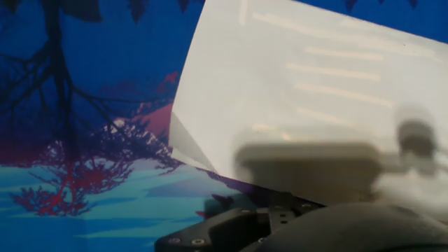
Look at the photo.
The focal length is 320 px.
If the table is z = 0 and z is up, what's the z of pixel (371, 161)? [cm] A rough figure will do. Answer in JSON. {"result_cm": 3}
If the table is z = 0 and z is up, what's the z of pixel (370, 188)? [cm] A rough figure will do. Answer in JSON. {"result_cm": 3}
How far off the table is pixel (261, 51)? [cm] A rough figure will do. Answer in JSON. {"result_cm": 2}
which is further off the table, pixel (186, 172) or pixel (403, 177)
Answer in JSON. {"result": "pixel (403, 177)"}
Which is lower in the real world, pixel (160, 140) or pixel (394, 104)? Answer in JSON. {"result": "pixel (160, 140)"}
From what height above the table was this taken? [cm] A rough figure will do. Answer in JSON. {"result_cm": 26}
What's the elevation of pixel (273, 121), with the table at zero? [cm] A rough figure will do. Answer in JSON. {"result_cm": 3}
